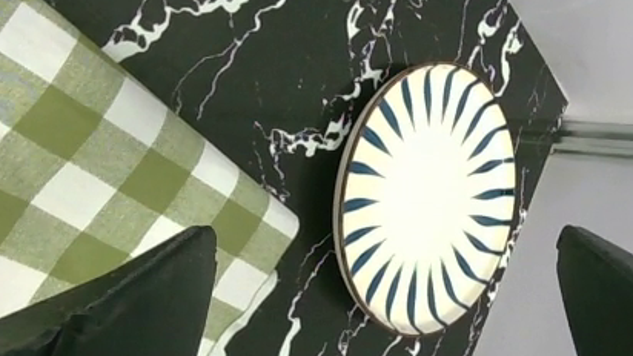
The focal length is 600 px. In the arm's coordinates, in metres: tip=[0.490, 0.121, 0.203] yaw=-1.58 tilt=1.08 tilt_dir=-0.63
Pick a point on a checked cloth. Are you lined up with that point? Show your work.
Checked cloth: at (43, 169)
Going straight down, the gripper lands at: (98, 188)
Gap right in the image ≈ -0.022 m
Gap up in the image ≈ 0.010 m
Image right, in the arm's axes = (cos(yaw), sin(yaw)) = (cos(-1.58), sin(-1.58)) = (-0.009, -1.000)
Image up, in the arm's axes = (-sin(yaw), cos(yaw)) = (1.000, -0.009)
Move = gap right × image right + gap up × image up = -0.022 × (-0.009, -1.000) + 0.010 × (1.000, -0.009) = (0.010, 0.022) m
Target = tip + move = (0.490, 0.121) + (0.010, 0.022) = (0.500, 0.143) m
Length of the move = √(0.010² + 0.022²) = 0.024 m
Lined up (within 0.02 m)? 0.024 ≥ 0.02, so no
